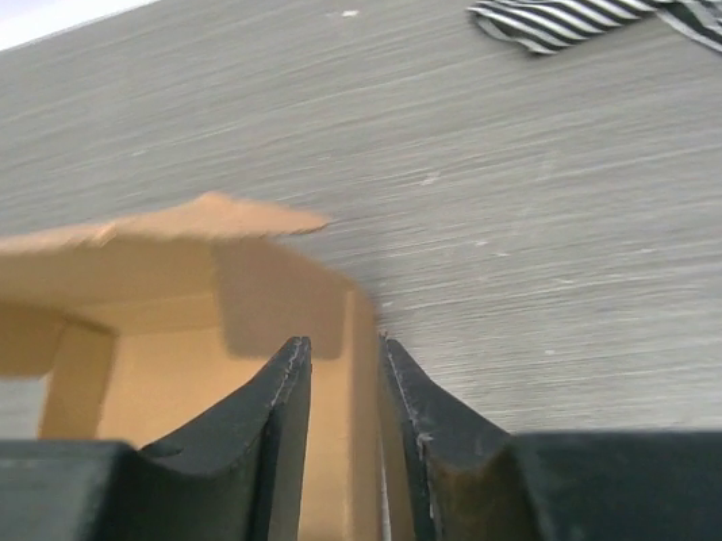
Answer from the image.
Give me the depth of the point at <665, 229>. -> About 37.5 cm
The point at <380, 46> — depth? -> About 49.7 cm
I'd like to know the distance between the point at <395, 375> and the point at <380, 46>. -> About 44.8 cm
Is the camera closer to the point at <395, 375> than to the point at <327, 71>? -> Yes
